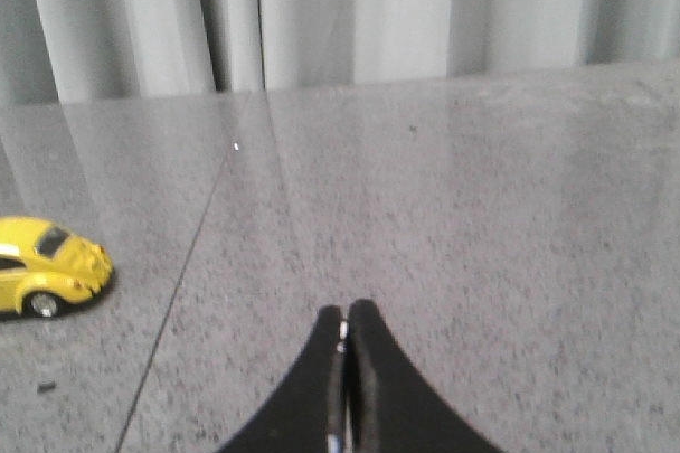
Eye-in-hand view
Q: Please report the left/right offset of the yellow beetle from the gripper. Answer in mm.
A: Best guess: 148 mm left.
Q: Project the fingertip-to-yellow beetle vector onto the approach axis: how long is it (mm)?
A: It's 139 mm.
